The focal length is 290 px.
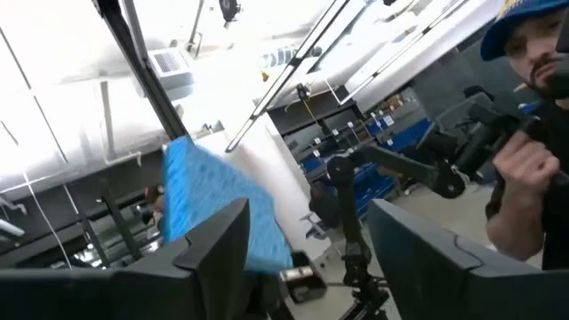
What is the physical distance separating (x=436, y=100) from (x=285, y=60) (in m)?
3.246

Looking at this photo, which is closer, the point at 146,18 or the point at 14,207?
the point at 146,18

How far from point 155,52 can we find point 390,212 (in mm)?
3317

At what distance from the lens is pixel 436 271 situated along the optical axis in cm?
6.7

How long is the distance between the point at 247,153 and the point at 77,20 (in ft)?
9.910

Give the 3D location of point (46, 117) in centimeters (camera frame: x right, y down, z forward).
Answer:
(-263.5, -49.6, 313.1)

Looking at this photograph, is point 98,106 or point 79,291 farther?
point 98,106

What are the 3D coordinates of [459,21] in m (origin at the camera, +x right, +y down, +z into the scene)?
(2.917, -2.384, 4.813)

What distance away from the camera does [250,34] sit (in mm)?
3535

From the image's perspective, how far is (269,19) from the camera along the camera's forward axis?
3.469m

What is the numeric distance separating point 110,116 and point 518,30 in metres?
4.164

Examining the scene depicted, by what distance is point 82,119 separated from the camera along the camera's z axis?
3.466m

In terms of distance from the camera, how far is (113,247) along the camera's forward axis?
428.1 cm

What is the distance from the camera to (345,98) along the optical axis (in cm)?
578.5

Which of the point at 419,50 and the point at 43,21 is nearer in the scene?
the point at 43,21

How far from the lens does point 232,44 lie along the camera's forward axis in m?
3.517

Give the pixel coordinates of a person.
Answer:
(524, 171)

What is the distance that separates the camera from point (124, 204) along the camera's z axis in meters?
4.645
